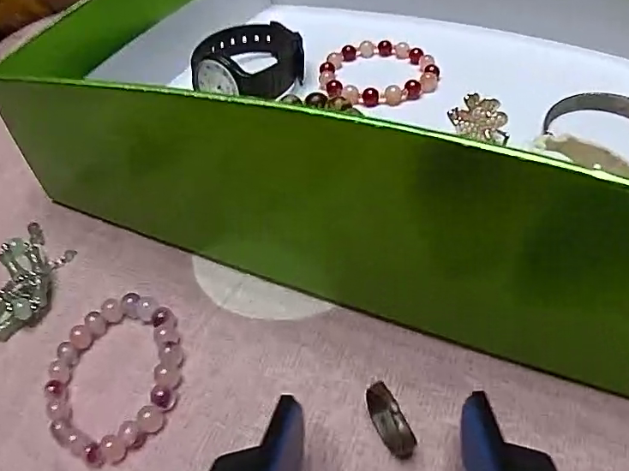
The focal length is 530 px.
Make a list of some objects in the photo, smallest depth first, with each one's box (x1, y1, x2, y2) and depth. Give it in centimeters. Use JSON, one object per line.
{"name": "dark metal ring", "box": [366, 381, 417, 460], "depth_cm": 13.5}
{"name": "black wristwatch", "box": [191, 22, 305, 100], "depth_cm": 21.2}
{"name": "red bead bracelet", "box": [319, 39, 440, 107], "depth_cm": 23.3}

